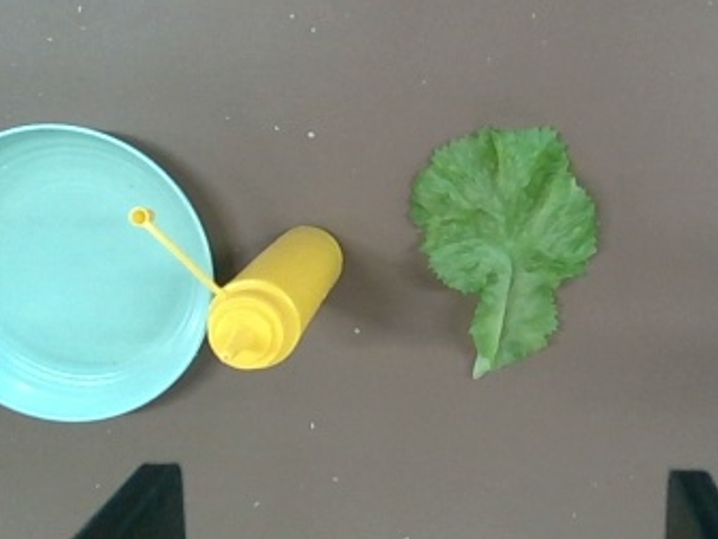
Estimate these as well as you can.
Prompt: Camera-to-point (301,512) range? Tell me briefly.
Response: About 24.3 inches from the camera.

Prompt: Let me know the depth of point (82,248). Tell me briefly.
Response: 23.0 inches from the camera.

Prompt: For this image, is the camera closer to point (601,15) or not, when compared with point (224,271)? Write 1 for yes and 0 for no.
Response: 1

